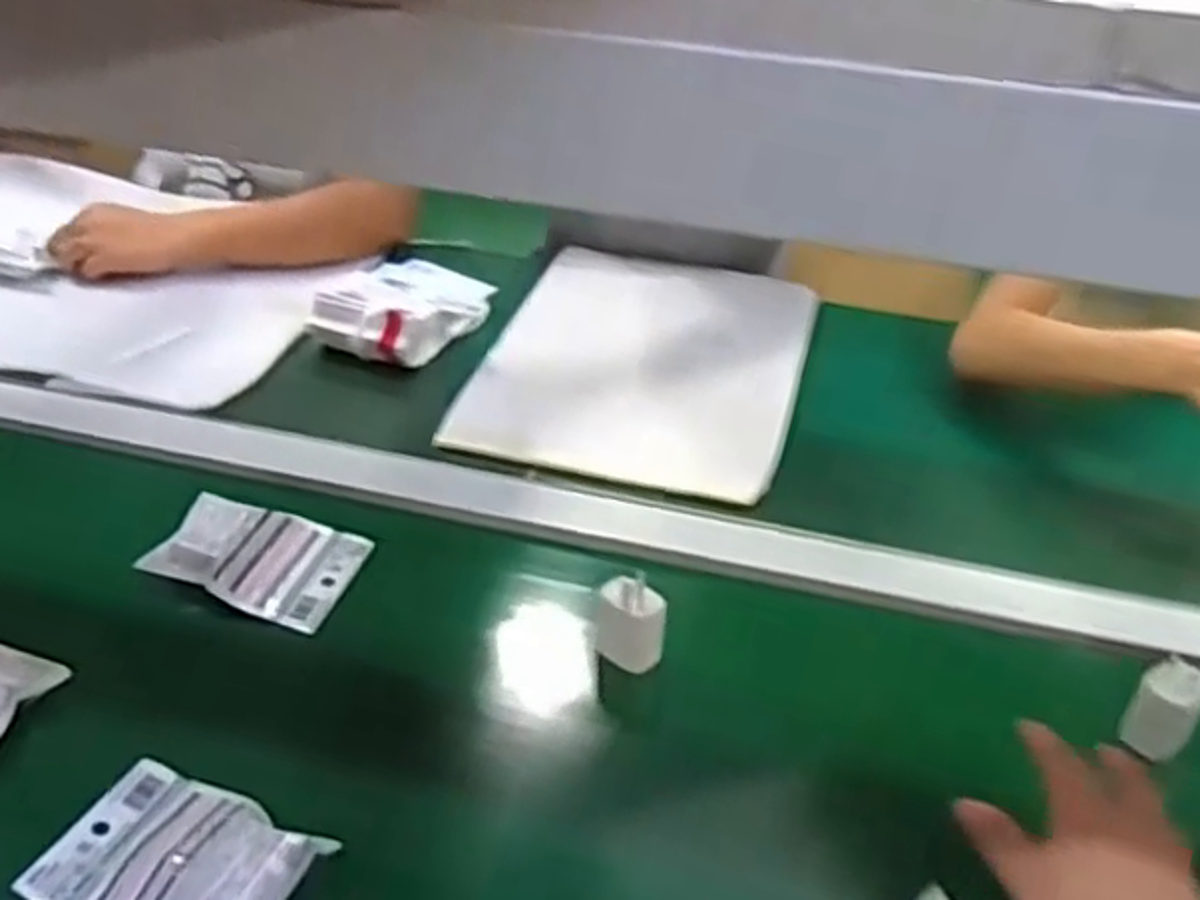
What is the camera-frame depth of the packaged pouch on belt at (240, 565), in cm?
79.9
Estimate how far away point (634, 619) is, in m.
0.720
